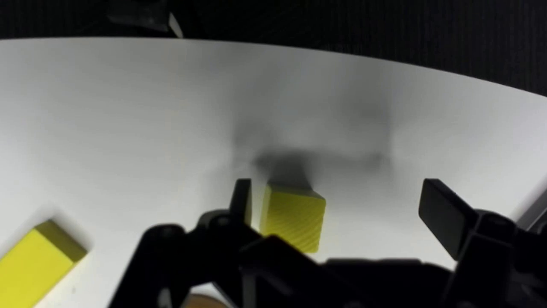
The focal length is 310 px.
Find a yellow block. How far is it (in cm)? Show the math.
Position in the image: (39, 261)
Edges: (12, 248), (52, 288)
Size in pixels = sqrt((52 - 12)^2 + (288 - 248)^2) = 57 px
Actual size: about 2.9 cm
Depth = focal length * actual size / size in pixels = 310 * 2.9 / 57 = 15.8 cm
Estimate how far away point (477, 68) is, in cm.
105.8
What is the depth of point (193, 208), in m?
0.186
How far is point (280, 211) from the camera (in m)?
0.170
